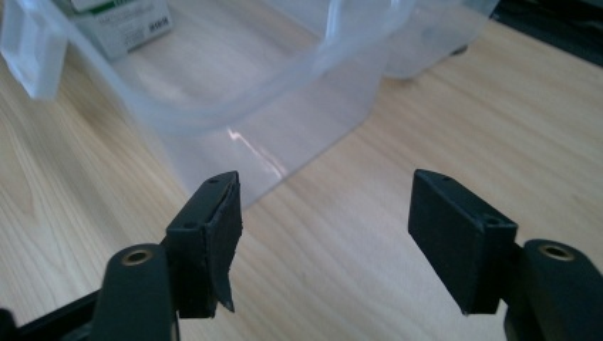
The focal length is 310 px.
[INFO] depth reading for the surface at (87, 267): 18.6 centimetres
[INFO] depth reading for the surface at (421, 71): 30.7 centimetres
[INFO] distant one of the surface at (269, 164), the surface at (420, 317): the surface at (269, 164)
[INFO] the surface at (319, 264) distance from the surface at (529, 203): 16.4 centimetres
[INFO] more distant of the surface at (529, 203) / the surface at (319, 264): the surface at (529, 203)
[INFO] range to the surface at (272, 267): 19.1 centimetres
